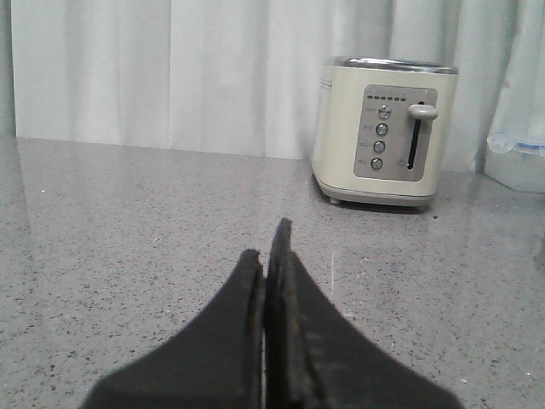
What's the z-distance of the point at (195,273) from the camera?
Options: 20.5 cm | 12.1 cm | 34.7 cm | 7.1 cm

34.7 cm

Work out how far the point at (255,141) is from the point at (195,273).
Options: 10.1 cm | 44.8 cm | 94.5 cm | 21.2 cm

44.8 cm

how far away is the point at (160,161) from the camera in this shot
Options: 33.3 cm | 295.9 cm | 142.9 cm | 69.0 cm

69.0 cm

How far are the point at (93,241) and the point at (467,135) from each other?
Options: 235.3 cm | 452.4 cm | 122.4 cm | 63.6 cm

63.6 cm

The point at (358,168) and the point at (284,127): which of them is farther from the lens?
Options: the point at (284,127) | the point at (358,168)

the point at (284,127)

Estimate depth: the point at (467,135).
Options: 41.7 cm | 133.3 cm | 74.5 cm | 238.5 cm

74.5 cm

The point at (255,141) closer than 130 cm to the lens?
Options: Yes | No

Yes

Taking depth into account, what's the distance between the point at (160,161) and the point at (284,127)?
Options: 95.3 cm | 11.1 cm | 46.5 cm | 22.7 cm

22.7 cm

